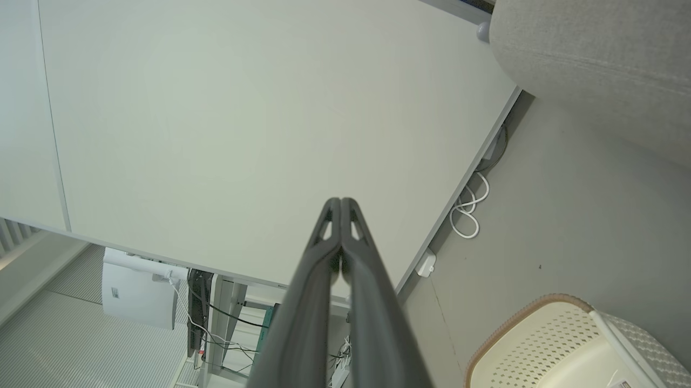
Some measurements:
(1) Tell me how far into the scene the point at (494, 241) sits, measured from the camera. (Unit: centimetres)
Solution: Measured from the camera, the point at (494, 241) is 70.0 centimetres away.
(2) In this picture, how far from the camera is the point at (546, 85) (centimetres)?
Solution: The camera sees the point at (546, 85) at a depth of 29.4 centimetres.
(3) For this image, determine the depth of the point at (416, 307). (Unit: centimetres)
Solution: The estimated depth of the point at (416, 307) from the camera is 98.3 centimetres.
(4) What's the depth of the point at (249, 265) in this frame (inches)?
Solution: Relative to the camera, the point at (249, 265) sits at a depth of 37.2 inches.
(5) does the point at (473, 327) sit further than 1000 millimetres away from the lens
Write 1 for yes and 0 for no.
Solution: 0
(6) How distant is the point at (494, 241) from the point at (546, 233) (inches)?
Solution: A string stretched from the point at (546, 233) to the point at (494, 241) would measure 5.9 inches.
